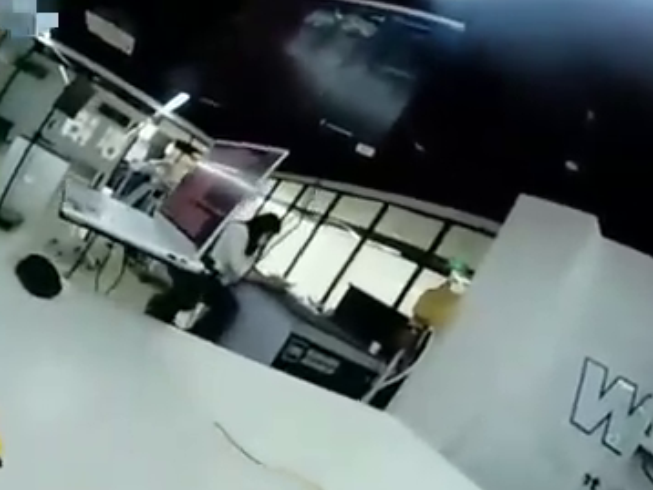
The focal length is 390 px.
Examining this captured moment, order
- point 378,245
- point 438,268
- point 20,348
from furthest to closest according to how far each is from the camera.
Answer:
1. point 378,245
2. point 438,268
3. point 20,348

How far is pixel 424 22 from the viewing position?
0.639m

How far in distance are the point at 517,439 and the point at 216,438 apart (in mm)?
2489

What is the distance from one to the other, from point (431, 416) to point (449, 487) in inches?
80.34

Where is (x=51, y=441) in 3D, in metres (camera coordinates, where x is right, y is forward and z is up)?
(-0.210, 0.208, -0.134)

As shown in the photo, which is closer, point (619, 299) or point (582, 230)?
point (619, 299)

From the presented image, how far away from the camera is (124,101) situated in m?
5.297

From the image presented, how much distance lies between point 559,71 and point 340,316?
3.189m

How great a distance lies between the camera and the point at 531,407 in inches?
86.33

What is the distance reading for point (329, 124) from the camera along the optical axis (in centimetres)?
63.9

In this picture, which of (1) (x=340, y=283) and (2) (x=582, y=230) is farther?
(1) (x=340, y=283)

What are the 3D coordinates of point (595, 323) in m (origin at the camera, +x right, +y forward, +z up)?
(1.896, 2.208, -0.436)

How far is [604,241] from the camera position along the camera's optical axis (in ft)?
8.053

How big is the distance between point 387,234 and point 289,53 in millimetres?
4073

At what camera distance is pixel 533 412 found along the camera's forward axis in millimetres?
2166

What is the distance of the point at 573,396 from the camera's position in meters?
2.055

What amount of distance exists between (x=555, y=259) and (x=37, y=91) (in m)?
6.579

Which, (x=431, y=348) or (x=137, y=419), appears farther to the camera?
(x=431, y=348)

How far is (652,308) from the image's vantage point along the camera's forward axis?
6.495ft

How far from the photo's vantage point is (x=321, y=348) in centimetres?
243.9

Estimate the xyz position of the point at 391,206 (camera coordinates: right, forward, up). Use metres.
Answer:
(0.820, 4.911, 0.506)

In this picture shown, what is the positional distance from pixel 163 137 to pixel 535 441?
6.307m

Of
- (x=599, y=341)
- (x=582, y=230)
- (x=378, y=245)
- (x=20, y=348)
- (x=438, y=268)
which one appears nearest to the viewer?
(x=20, y=348)
